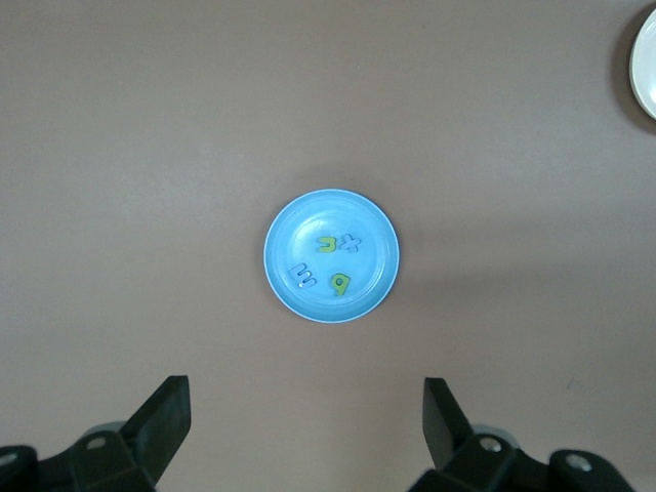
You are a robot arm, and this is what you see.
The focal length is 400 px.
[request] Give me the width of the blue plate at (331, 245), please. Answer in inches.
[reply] Probably around 7.9 in.
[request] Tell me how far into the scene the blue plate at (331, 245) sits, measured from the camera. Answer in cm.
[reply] About 60.5 cm.
